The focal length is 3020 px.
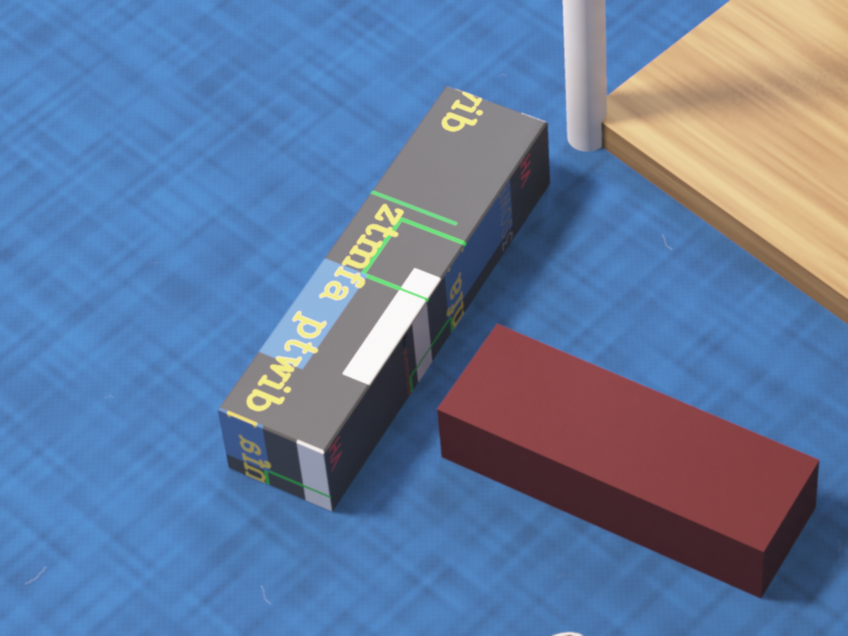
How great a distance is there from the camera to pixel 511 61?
1.250m

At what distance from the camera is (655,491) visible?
1.076 m

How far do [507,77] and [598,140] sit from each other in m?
0.055

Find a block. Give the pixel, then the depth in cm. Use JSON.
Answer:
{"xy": [629, 459], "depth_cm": 108.5}

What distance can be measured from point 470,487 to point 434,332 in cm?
6.4

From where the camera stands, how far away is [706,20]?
1.237 meters

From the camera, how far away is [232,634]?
1086mm

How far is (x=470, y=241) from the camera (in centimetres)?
114.6

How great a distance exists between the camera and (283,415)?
43.19 inches

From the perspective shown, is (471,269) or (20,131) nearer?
(471,269)

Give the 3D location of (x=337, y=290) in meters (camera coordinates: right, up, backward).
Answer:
(-0.032, 0.010, -1.131)

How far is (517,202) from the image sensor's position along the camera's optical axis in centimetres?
117.9

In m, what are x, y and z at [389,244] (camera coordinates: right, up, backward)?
(-0.013, 0.028, -1.144)

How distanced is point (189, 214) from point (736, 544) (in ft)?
0.912

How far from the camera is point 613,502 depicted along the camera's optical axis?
108.7 centimetres

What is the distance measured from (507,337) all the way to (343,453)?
0.249ft

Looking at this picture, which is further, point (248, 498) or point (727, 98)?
point (727, 98)

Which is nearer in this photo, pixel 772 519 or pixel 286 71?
pixel 772 519
